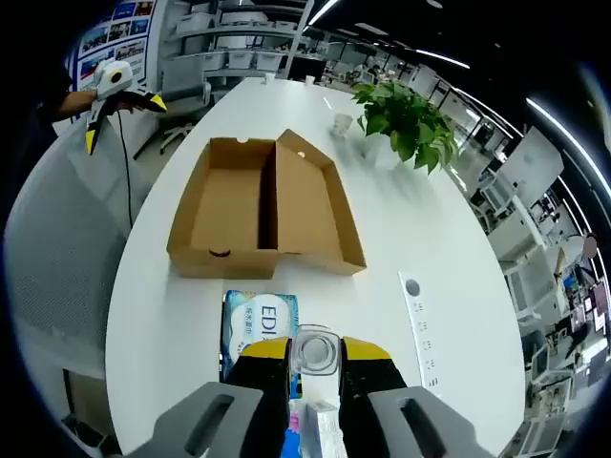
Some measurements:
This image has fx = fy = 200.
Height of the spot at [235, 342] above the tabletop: 69 millimetres.
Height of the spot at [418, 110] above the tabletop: 254 millimetres.
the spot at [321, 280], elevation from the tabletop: 0 millimetres.
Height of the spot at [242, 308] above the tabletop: 64 millimetres.
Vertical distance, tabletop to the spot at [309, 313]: 0 millimetres.
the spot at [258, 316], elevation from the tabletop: 64 millimetres.
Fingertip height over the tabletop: 179 millimetres.
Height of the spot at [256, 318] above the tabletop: 64 millimetres.
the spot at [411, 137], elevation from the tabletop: 173 millimetres.
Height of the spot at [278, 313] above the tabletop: 61 millimetres.
